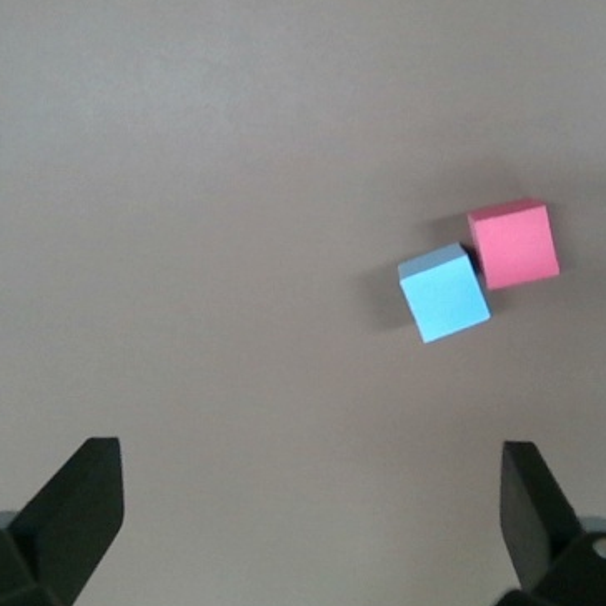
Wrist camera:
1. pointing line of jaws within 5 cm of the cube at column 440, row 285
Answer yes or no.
No
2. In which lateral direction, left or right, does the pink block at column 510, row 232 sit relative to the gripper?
Right
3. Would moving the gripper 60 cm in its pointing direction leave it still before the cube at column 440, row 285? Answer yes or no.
No
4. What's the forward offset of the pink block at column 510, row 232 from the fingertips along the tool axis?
Roughly 0.376 m
